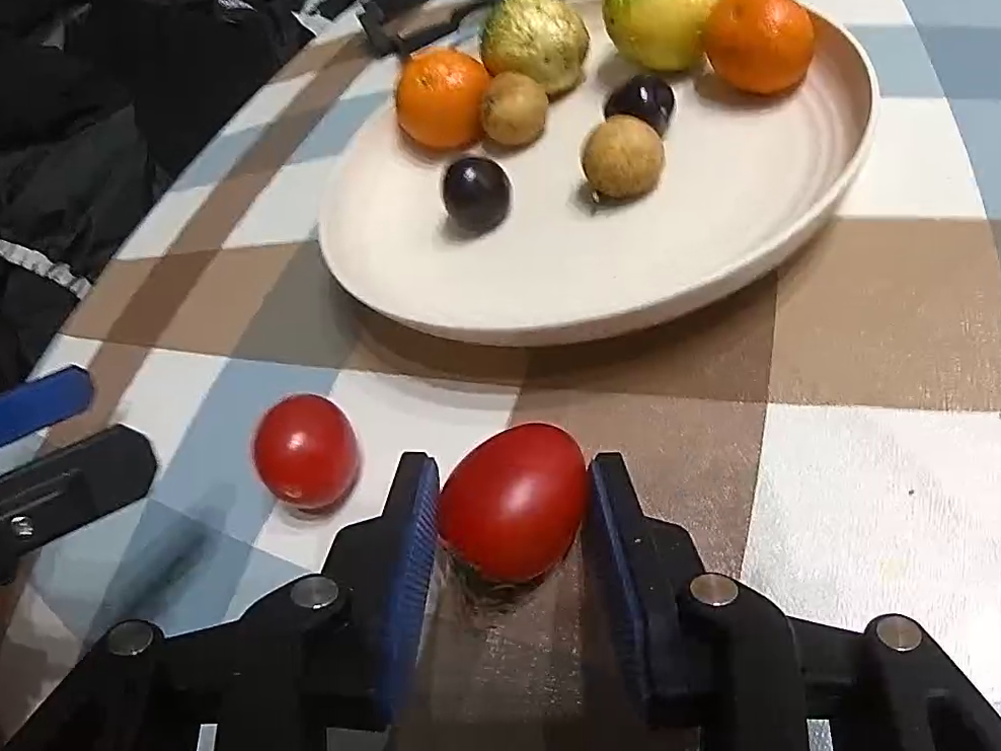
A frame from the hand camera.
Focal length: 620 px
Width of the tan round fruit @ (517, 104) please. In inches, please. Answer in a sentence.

To fit around the tan round fruit @ (517, 104), the fingers should spread 1.0 in.

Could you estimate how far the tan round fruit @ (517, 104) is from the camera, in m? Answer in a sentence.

In camera coordinates, the tan round fruit @ (517, 104) has a depth of 0.221 m.

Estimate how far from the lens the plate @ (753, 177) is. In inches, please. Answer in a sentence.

From the lens, the plate @ (753, 177) is about 7.1 in away.

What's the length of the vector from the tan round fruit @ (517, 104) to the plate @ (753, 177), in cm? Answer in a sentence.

The straight-line distance between the tan round fruit @ (517, 104) and the plate @ (753, 177) is 9.1 cm.

